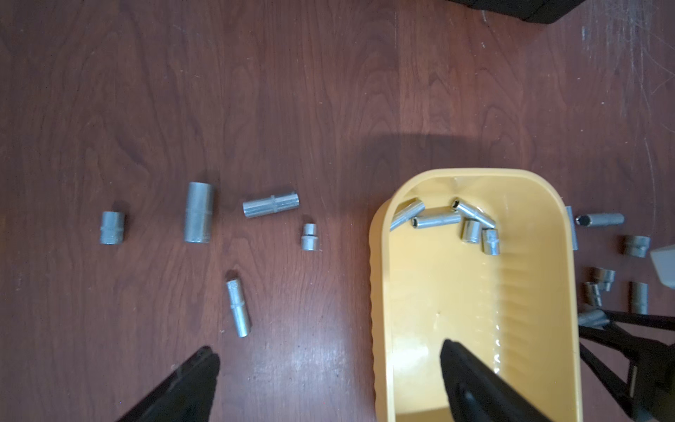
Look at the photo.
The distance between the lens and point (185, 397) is 7.1 centimeters.
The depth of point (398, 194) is 16.9 centimeters.
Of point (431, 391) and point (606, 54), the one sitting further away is point (606, 54).
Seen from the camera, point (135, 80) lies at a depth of 20.2 centimeters.
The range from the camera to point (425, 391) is 23.2 centimeters.
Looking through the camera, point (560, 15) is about 25.7 centimeters away.
